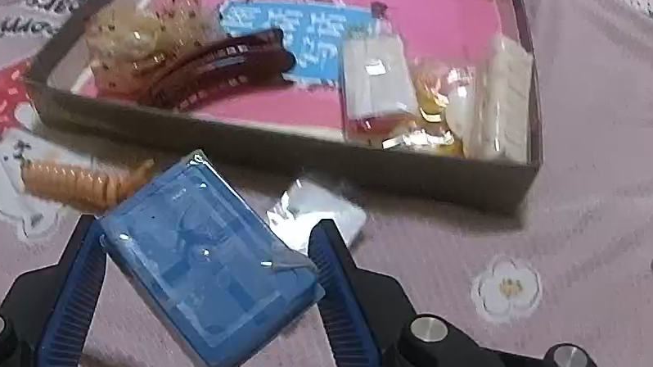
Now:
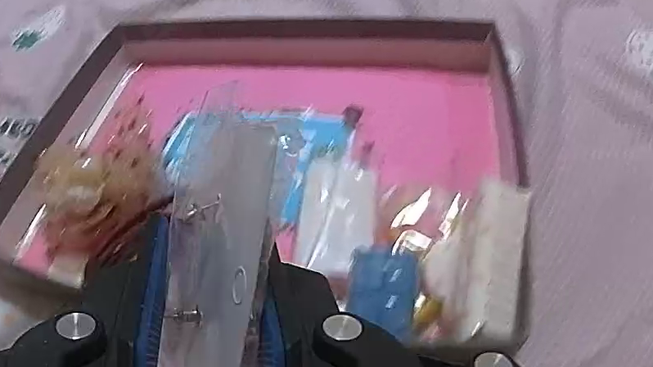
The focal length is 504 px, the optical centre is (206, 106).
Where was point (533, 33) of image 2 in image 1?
out of view
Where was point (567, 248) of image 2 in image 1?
[566, 123]
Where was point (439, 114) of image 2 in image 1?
[454, 15]
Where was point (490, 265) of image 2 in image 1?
[506, 101]
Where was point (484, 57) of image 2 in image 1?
out of view
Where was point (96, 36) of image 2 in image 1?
out of view
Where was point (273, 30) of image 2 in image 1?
out of view
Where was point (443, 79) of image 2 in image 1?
out of view
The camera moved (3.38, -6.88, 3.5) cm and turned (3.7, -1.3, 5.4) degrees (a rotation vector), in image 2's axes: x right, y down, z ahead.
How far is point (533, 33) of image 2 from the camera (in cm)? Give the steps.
Match in image 1: out of view, so can't triangulate
Depth ≈ 31.7 cm
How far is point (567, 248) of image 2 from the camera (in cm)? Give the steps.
Match in image 1: (566, 123)
Lens distortion: too large to triangulate
Depth ≈ 20.5 cm
